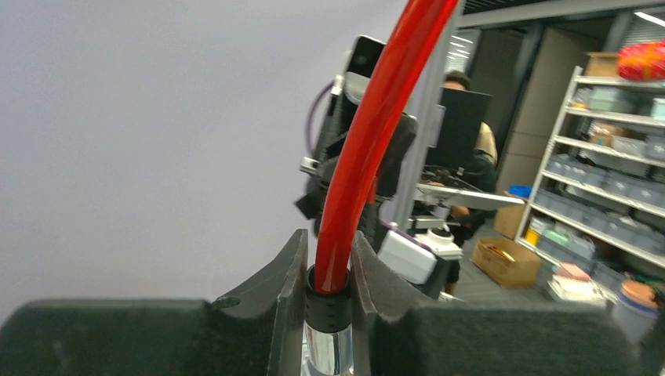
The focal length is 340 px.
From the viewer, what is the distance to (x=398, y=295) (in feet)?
0.25

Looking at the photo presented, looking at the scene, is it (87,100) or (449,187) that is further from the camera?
(449,187)

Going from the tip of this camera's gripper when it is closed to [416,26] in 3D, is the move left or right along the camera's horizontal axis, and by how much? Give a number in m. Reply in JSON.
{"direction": "right", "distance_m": 0.023}

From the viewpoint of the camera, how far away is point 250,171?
2.244 ft

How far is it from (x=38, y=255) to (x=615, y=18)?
5.52 m

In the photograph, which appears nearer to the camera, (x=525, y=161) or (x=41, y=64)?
(x=41, y=64)

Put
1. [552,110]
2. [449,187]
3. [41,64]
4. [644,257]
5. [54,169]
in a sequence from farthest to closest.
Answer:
[552,110], [644,257], [449,187], [54,169], [41,64]

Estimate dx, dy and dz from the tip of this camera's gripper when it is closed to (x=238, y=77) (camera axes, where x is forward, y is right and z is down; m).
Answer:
(0.463, -0.172, -0.228)

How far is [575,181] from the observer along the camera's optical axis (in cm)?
395.4

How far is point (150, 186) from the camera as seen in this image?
2.083 feet

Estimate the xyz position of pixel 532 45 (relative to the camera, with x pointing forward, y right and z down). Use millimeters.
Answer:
(4491, 2665, -1966)

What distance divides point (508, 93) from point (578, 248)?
2.27 metres

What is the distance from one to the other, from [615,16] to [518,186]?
89.51 inches

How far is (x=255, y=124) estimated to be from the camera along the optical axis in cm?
65.2

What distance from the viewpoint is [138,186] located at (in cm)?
62.8

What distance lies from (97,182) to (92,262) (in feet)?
0.54

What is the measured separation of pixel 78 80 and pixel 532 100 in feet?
17.40

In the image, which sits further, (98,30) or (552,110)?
(552,110)

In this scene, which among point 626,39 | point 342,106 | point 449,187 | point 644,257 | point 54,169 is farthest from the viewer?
point 626,39

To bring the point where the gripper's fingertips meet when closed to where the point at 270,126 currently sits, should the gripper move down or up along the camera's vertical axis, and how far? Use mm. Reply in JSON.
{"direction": "up", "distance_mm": 147}

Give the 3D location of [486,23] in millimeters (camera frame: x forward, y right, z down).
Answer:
(4647, 2121, -2349)

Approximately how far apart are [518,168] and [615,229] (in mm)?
1512

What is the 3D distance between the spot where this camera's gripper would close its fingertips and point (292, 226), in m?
0.62

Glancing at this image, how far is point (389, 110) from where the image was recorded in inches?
3.81

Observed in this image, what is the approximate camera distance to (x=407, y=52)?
0.289 ft

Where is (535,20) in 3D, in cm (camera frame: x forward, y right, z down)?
(438.4, 264.5, -225.1)

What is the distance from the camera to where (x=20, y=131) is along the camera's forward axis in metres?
0.54
